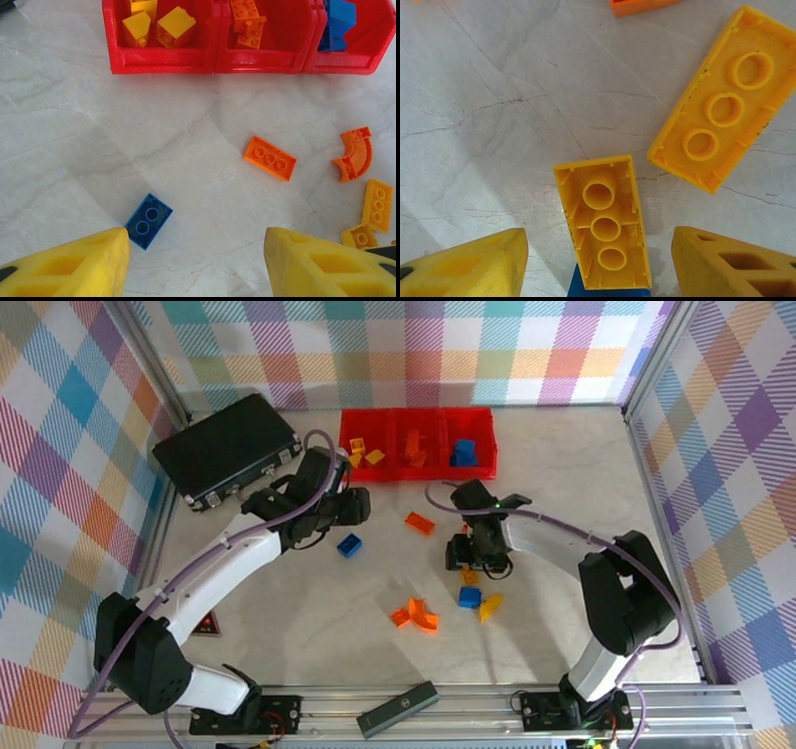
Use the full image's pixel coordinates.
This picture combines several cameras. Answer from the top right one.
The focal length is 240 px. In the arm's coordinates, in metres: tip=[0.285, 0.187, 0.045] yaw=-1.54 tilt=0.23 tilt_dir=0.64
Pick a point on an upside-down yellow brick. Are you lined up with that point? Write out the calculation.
Upside-down yellow brick: pixel (604, 222)
Going straight down, the gripper lands at: (602, 223)
Offset right in the image ≈ 0.001 m
Offset up in the image ≈ -0.002 m
Image right, in the arm's axes = (cos(yaw), sin(yaw)) = (cos(-1.54), sin(-1.54)) = (0.031, -1.000)
Image up, in the arm's axes = (-sin(yaw), cos(yaw)) = (1.000, 0.031)
Move = offset right × image right + offset up × image up = 0.001 × (0.031, -1.000) + (-0.002) × (1.000, 0.031) = (-0.002, -0.001) m
Goal = tip + move = (0.285, 0.187) + (-0.002, -0.001) = (0.283, 0.186) m
Length of the move = √((-0.002)² + (-0.001)²) = 0.002 m
Lined up (within 0.02 m)? 0.002 < 0.02, so yes
